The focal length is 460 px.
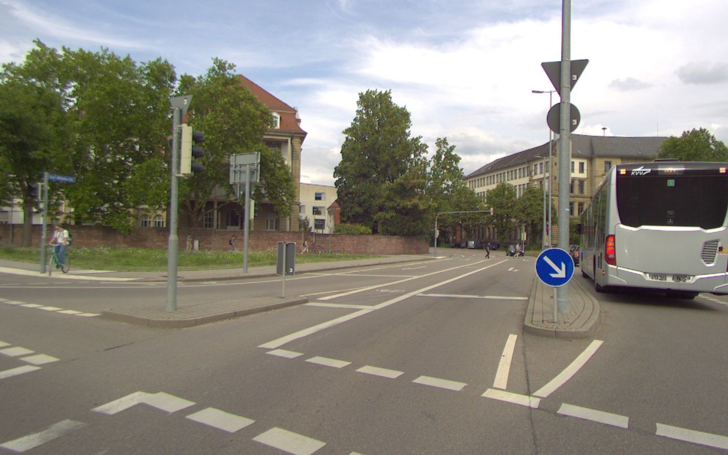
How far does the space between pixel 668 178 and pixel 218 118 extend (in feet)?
134

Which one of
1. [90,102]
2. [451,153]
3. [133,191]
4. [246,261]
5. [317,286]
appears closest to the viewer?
[317,286]

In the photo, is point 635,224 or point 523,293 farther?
point 523,293

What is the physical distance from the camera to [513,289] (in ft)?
41.2

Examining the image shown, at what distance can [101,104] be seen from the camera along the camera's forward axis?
42.1 metres

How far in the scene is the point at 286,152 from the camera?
195ft

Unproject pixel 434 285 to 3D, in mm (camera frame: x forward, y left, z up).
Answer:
(14048, -2165, -1693)

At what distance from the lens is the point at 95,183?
4411cm

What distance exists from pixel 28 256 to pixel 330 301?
1750 cm

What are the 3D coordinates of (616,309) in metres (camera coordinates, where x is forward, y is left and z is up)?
(9.24, -5.07, -1.57)

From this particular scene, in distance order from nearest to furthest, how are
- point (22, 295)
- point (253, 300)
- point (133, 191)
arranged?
point (253, 300) < point (22, 295) < point (133, 191)

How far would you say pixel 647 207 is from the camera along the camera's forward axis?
33.5 feet

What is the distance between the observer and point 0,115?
1012 inches

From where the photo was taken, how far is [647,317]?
27.0ft

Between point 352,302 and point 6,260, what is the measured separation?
54.3 ft

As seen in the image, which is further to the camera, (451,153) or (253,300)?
(451,153)

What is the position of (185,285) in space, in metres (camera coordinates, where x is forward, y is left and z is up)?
(13.46, 5.18, -1.62)

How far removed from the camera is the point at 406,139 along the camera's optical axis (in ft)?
201

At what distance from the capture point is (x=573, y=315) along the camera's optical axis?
24.6 feet

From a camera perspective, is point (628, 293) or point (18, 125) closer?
point (628, 293)

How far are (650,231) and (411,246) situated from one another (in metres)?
51.5

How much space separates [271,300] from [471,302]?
14.3 feet

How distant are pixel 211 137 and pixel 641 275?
39351 mm
